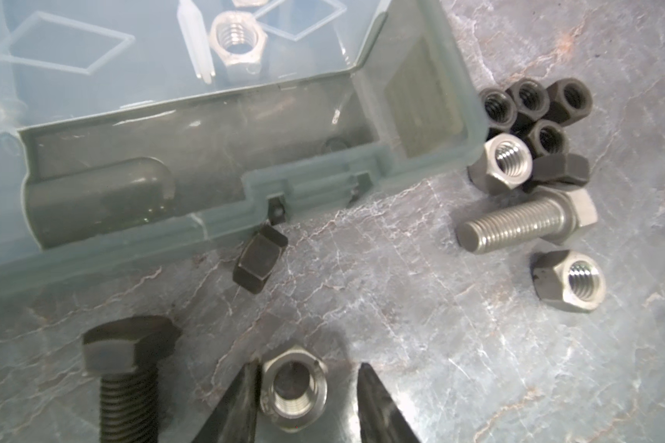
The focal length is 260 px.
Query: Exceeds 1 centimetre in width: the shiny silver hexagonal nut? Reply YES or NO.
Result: YES.
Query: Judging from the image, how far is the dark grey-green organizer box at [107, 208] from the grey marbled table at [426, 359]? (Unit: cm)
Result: 14 centimetres.
